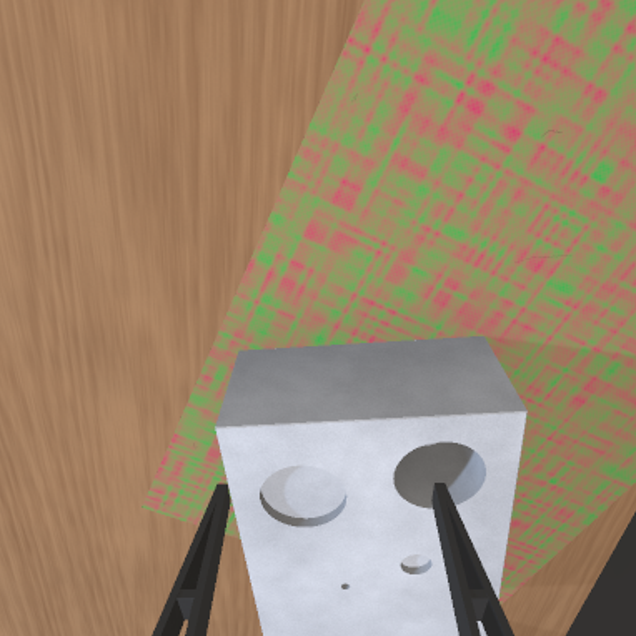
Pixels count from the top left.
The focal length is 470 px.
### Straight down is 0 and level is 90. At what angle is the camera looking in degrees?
28 degrees

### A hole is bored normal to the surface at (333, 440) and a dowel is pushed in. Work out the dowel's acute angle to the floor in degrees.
90 degrees

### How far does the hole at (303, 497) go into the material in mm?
5 millimeters

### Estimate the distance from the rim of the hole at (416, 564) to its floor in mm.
4 millimeters

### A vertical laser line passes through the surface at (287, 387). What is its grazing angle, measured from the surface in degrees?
0 degrees

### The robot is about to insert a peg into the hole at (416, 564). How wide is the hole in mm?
14 millimeters

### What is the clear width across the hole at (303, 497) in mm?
37 millimeters

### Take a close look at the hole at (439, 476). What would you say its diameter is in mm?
37 millimeters

